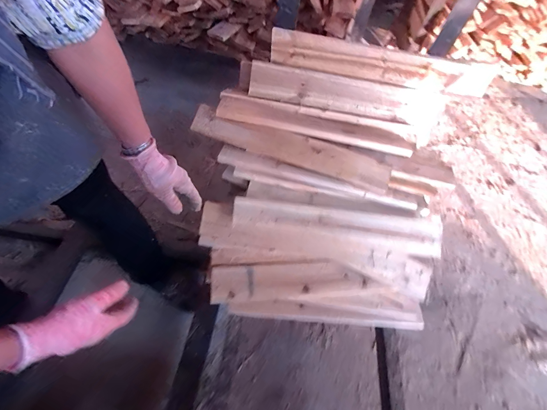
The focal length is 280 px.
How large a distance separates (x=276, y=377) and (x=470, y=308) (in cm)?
71.4

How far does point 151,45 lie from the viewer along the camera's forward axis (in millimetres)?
1324

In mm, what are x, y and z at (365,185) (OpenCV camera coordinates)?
(224, -48, 672)

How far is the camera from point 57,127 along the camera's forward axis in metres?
0.436

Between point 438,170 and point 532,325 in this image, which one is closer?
point 438,170

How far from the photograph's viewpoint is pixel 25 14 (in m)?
0.231

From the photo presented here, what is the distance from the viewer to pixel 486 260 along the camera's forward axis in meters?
1.090

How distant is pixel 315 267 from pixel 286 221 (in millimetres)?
151

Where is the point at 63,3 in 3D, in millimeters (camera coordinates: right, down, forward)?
(-204, -197, 270)

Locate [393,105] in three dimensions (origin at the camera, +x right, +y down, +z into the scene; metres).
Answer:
(0.314, -0.259, 0.725)

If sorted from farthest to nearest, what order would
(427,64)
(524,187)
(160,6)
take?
1. (524,187)
2. (160,6)
3. (427,64)

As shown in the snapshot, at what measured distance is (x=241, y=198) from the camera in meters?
0.639

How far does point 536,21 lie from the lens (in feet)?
4.159

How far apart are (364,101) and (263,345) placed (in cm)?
74.9

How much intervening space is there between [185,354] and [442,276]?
91.4cm

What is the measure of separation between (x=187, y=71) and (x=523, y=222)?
1683mm

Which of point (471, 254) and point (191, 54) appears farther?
point (191, 54)

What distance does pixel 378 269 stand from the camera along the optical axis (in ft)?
2.173

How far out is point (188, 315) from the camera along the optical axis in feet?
2.845

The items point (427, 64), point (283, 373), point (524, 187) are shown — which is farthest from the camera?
point (524, 187)

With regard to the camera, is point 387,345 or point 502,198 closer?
point 387,345

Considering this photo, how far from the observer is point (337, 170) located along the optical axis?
2.226 feet

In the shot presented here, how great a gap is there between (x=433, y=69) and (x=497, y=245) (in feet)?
2.778
